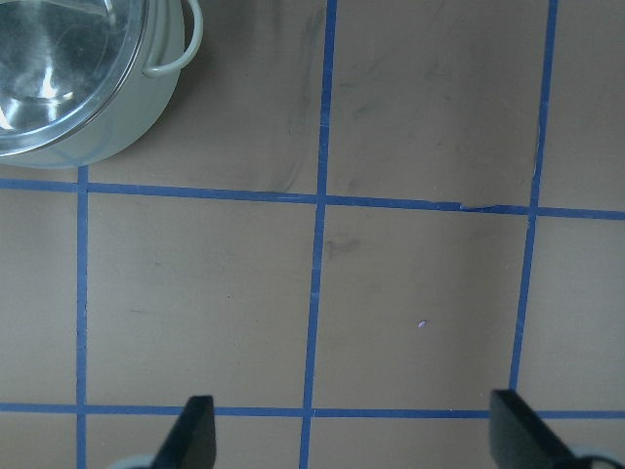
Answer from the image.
Q: How far away from the viewer does pixel <137, 290> sit?
(A) 47.4 centimeters (B) 30.2 centimeters
A: A
Q: How far away from the viewer does pixel <87, 333> sit?
(A) 347.9 centimeters (B) 47.5 centimeters (C) 179.1 centimeters (D) 92.2 centimeters
A: B
Q: Could you estimate how far pixel <434, 66> is from the camera?
(A) 47.2 centimeters (B) 31.5 centimeters (C) 70.6 centimeters
A: A
Q: For this image, determine the depth of pixel <535, 362>.
(A) 92.4 centimeters (B) 52.1 centimeters
A: B
Q: How far is pixel <254, 311> from where the picture was taken?
(A) 84.0 centimeters (B) 48.7 centimeters (C) 145.1 centimeters (D) 28.2 centimeters
A: B
